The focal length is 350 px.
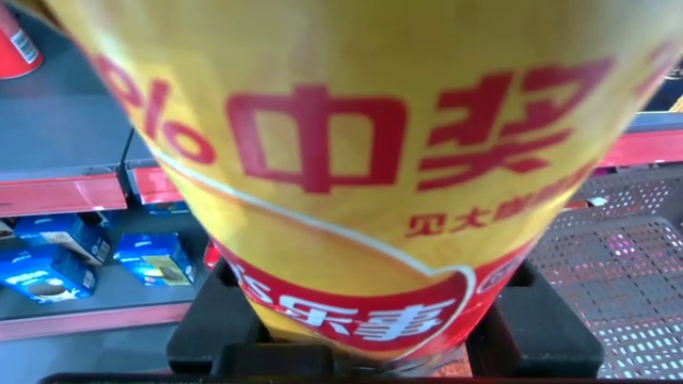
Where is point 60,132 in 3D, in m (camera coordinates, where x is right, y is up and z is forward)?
(-0.322, 0.067, 0.398)

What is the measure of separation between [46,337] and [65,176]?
0.56m

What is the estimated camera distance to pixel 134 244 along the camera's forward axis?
62.6cm

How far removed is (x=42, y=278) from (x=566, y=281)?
856mm

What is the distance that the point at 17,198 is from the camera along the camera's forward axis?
0.37 meters

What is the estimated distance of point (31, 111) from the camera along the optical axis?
1.376ft

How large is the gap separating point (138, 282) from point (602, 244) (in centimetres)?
84.0

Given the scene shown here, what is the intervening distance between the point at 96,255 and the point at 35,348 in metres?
0.23

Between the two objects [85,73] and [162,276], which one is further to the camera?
[162,276]

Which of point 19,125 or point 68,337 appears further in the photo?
point 68,337

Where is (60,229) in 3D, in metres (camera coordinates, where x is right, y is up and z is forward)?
(-0.508, -0.070, 0.628)

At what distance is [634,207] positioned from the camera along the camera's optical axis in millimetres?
553

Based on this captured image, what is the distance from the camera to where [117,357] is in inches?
27.65

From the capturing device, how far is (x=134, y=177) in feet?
1.22

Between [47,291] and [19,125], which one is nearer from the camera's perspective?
[19,125]

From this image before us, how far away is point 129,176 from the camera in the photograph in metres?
0.37

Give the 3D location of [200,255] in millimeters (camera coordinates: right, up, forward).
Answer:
(-289, -133, 719)

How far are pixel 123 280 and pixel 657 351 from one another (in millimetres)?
885

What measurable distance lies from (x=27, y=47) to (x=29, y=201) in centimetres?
22.2

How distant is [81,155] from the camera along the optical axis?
37.8 centimetres

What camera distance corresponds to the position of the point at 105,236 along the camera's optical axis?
732mm
